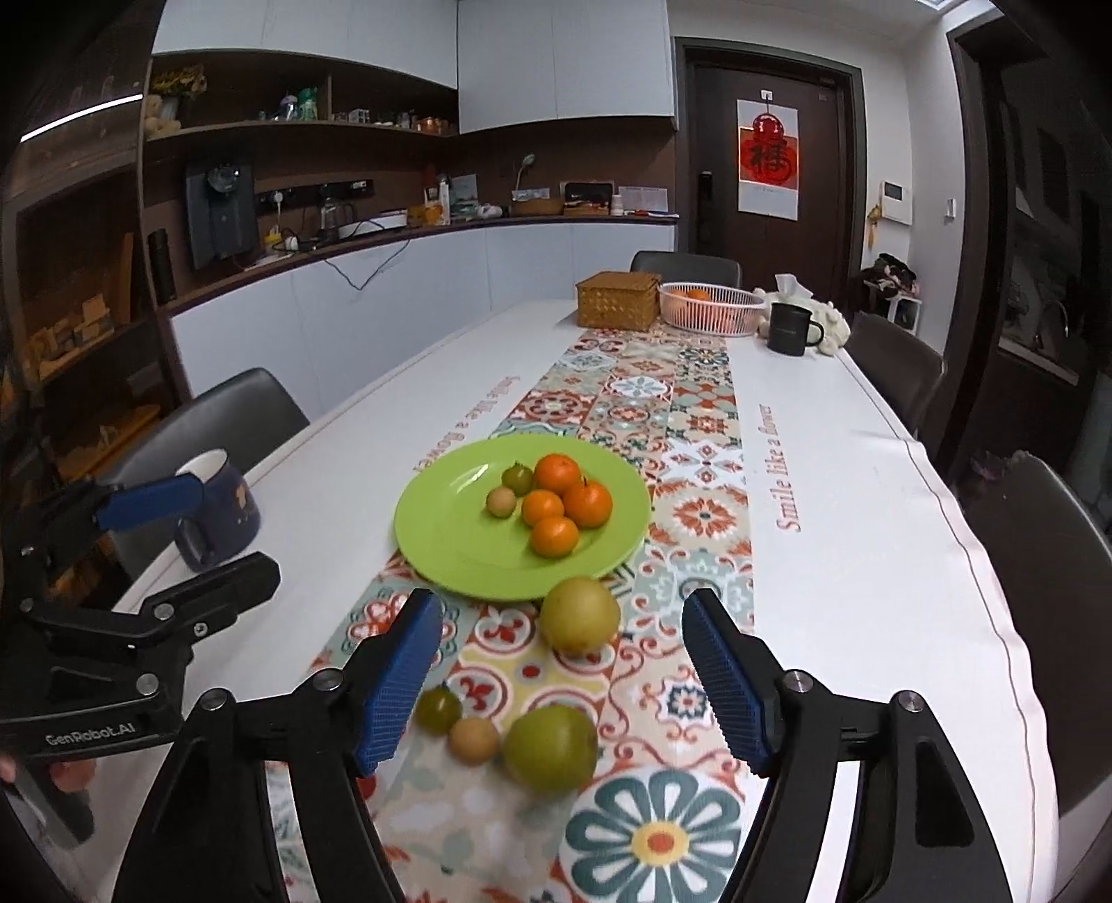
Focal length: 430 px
Depth comparison of the green fruit at pixel <551, 747> and the green plate: the farther is the green plate.
The small tan fruit at pixel <501, 501> appears at a camera distance of 14.2 inches.
The range from the camera to the dark blue mug is 12.0 inches.
The yellow pear is approximately 2.0 inches in width.
